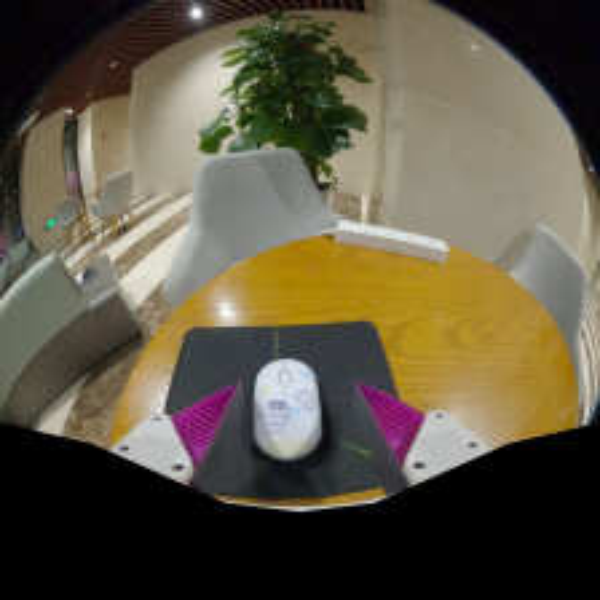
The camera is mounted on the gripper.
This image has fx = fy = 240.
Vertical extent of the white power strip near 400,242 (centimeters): 2.7
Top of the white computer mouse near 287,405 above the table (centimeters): 3.0
